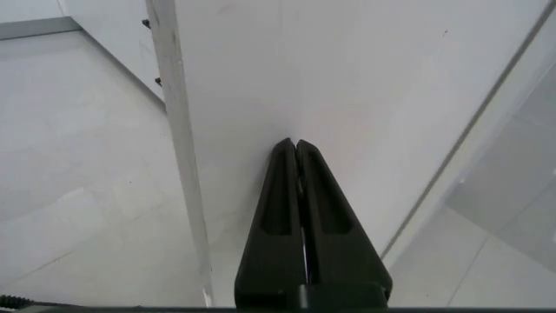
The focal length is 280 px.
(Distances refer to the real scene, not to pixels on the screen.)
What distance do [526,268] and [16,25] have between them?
2.356m

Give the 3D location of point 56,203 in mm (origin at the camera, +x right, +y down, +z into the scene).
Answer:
(-701, 153, 901)

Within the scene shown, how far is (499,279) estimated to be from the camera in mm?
820

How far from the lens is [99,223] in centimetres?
86.9

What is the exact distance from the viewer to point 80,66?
1502 millimetres

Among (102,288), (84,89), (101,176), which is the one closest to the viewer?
(102,288)

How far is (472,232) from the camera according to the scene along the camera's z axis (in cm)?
94.2

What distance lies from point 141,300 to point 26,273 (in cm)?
31.7

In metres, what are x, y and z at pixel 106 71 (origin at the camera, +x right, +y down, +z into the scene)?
(-0.875, -0.437, 1.462)

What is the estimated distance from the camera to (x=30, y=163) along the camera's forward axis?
101.3cm

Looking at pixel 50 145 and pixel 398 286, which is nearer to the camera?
pixel 398 286

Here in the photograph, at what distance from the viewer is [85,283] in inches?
29.05

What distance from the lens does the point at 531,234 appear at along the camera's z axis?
36.23 inches

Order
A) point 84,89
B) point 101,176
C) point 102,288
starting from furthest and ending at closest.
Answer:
point 84,89 > point 101,176 > point 102,288

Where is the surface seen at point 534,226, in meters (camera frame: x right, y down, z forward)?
(0.841, 0.228, 0.906)

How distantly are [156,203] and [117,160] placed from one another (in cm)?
27.5

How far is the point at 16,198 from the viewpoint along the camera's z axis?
35.44 inches

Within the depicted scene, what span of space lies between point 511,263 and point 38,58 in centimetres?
228.7

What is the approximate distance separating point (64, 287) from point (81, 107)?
0.833 m

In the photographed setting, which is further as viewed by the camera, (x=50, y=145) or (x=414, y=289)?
(x=50, y=145)

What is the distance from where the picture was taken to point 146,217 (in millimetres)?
896

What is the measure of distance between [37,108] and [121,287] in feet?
3.233

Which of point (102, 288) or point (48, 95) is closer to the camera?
point (102, 288)
